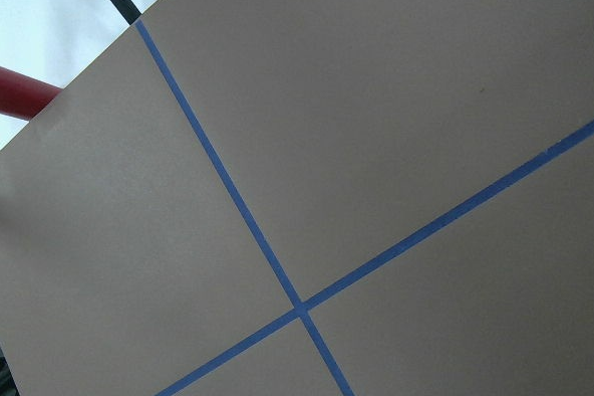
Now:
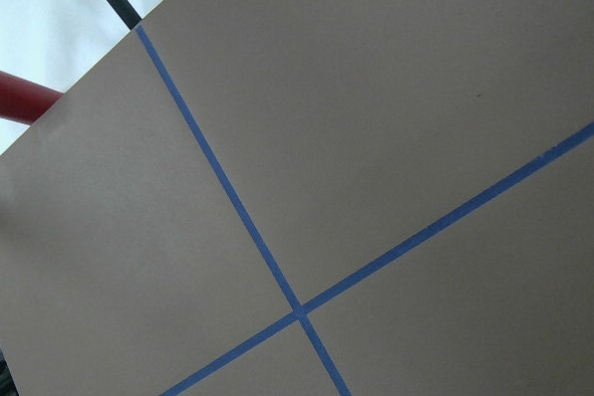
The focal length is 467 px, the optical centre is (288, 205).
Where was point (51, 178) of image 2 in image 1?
[50, 174]
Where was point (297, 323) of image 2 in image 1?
[298, 320]
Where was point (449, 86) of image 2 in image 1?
[451, 82]
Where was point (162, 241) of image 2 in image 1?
[162, 238]
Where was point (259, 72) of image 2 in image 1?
[260, 68]
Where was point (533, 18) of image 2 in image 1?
[537, 13]
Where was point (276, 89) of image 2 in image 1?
[277, 85]
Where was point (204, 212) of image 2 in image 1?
[204, 208]
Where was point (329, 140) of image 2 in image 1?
[330, 136]
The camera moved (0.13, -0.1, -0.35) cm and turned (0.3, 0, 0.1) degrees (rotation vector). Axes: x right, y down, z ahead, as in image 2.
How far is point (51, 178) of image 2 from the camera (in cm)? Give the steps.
Match in image 1: (50, 174)
Lens distortion: small
Corrected for the turn = (50, 174) rotated by (-0.3, 0, -0.1) degrees = (50, 177)
Parallax in x = 50 - 51 = -1 px, too small to triangulate
Depth ≈ 60.8 cm
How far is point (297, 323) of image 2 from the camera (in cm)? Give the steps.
Match in image 1: (298, 320)
Lens distortion: small
Corrected for the turn = (298, 320) rotated by (-0.3, 0, -0.1) degrees = (298, 323)
Parallax in x = 298 - 297 = 1 px, too small to triangulate
Depth ≈ 47.5 cm
